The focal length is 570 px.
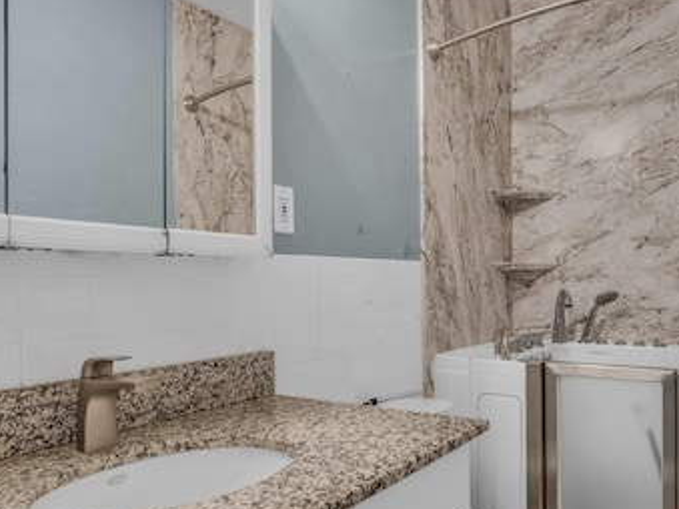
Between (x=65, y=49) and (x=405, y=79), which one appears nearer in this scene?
(x=65, y=49)

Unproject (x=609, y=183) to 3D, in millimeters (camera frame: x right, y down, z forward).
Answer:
(1271, -335, 2548)

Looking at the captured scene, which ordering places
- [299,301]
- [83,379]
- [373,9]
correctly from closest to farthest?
[83,379], [299,301], [373,9]

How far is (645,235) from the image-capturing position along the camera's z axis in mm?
2430

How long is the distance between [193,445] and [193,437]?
0.02 m

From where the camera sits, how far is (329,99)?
1.74 m

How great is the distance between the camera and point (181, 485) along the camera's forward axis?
105 cm

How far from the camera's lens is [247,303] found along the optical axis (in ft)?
4.72

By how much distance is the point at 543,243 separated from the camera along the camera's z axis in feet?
8.95

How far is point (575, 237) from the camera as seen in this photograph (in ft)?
8.61

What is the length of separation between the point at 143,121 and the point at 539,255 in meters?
2.05

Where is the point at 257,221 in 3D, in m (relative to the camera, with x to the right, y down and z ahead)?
(-0.18, -0.07, 1.40)

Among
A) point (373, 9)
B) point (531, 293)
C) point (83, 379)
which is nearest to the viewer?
point (83, 379)

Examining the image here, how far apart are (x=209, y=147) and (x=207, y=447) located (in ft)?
2.09

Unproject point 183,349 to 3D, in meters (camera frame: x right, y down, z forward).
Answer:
(-0.32, 0.21, 1.30)

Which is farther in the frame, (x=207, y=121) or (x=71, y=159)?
(x=207, y=121)

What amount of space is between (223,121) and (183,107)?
93 mm

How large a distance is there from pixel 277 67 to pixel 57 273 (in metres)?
0.78

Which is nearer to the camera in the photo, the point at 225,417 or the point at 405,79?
the point at 225,417

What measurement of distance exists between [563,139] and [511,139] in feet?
0.92

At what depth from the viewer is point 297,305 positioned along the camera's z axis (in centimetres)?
158

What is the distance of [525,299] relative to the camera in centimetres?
278

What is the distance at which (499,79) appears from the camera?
9.11ft
